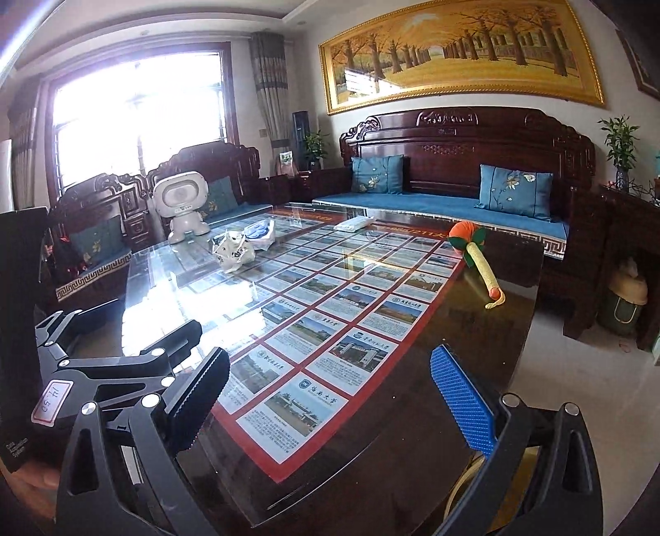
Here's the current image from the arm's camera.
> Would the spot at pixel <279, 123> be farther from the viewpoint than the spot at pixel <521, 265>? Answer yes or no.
yes
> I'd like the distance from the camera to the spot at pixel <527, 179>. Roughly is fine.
The camera is 1048 mm from the spot at pixel <527, 179>.
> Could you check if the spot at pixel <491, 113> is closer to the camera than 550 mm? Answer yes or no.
no
